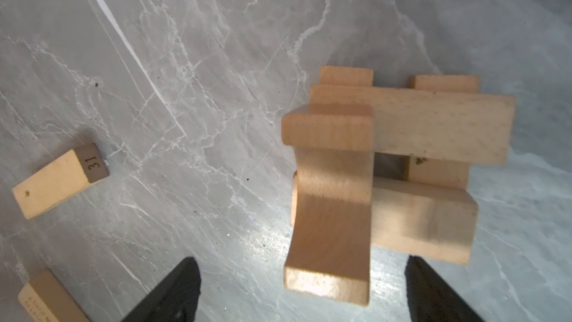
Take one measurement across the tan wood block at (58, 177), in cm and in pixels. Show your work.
Actual span: about 2.5 cm
Opposite edges: (50, 163), (69, 197)
Apparent span = sqrt((69 - 50)^2 + (197 - 163)^2) = 39 px
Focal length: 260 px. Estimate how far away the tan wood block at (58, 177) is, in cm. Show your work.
Depth = focal length * actual span / apparent span = 260 * 2.5 / 39 = 16.7 cm
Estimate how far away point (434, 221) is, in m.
0.105
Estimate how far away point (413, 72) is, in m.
0.125
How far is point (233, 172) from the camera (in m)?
0.158
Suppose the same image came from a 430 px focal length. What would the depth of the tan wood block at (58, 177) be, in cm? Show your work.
Depth = focal length * actual span / apparent span = 430 * 2.5 / 39 = 27.6 cm
